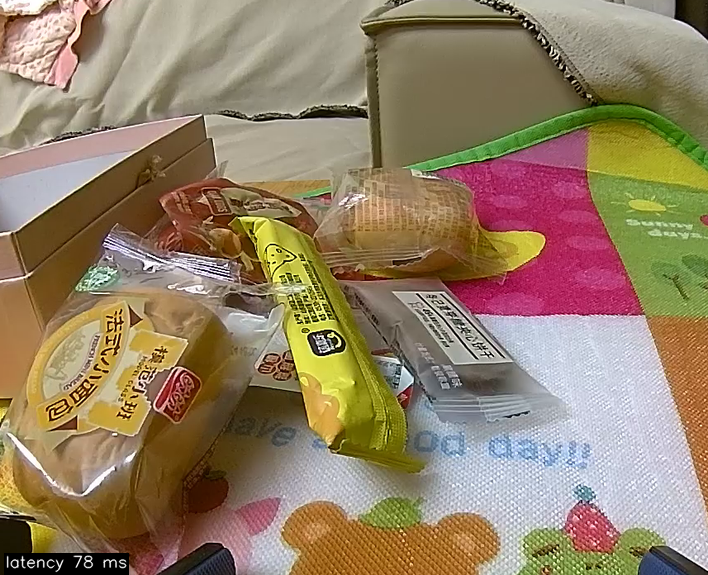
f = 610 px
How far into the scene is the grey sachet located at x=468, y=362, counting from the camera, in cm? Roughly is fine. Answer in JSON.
{"result_cm": 20}
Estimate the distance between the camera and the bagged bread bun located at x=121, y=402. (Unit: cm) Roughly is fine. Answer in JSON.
{"result_cm": 15}
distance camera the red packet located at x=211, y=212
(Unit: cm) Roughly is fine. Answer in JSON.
{"result_cm": 27}
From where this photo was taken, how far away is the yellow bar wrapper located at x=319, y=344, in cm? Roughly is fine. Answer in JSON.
{"result_cm": 18}
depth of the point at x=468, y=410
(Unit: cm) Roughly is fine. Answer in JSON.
{"result_cm": 20}
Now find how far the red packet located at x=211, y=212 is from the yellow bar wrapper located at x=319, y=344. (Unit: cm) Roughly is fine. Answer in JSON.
{"result_cm": 11}
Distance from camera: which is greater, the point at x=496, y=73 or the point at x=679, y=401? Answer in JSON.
{"result": "point at x=496, y=73"}
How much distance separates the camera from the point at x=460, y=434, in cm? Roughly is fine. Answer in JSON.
{"result_cm": 19}
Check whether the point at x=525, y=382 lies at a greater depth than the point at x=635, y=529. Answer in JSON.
{"result": true}
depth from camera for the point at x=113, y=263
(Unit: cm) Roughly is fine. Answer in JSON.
{"result_cm": 20}
